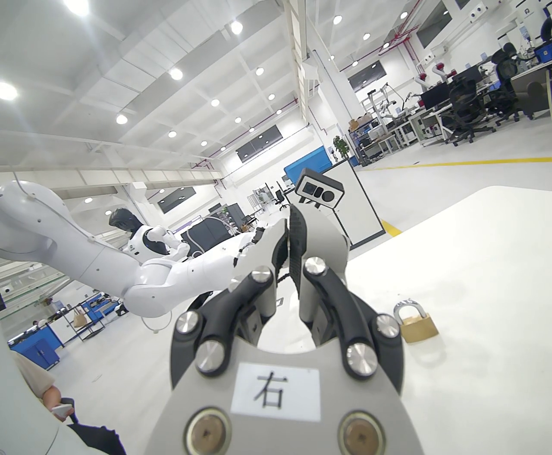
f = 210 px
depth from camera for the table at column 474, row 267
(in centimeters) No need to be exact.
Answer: 31 cm
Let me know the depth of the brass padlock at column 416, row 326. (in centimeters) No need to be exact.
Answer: 26 cm
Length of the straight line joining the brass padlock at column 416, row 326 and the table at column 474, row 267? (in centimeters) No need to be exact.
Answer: 15 cm
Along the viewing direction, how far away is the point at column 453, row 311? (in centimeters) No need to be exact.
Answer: 27 cm
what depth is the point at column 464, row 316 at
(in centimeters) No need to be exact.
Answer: 25 cm
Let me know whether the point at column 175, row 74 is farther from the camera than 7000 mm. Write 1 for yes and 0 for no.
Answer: 0
